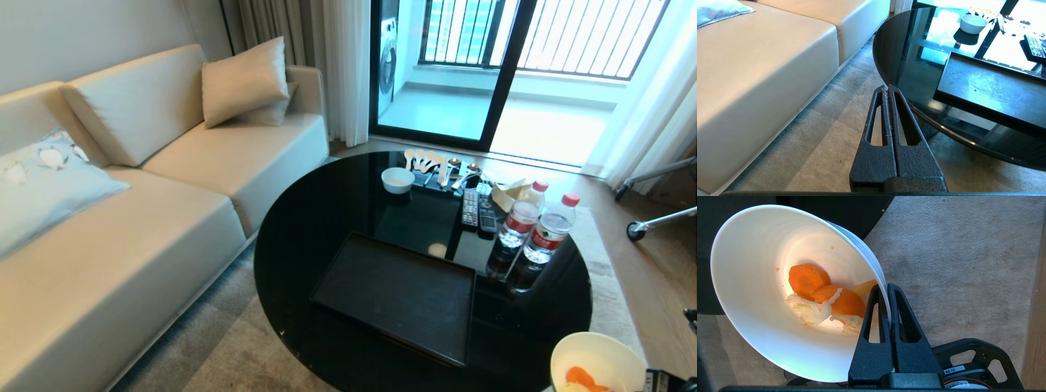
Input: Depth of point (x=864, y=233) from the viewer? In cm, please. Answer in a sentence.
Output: It's roughly 28.3 centimeters from the lens.
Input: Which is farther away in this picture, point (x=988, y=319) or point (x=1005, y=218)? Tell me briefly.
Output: Point (x=988, y=319), by depth.
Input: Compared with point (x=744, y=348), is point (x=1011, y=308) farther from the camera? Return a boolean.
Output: False
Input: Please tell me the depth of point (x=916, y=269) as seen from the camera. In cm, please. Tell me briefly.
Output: Around 69.1 centimeters.
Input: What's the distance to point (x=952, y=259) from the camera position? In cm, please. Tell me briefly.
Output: About 65.4 centimeters from the camera.
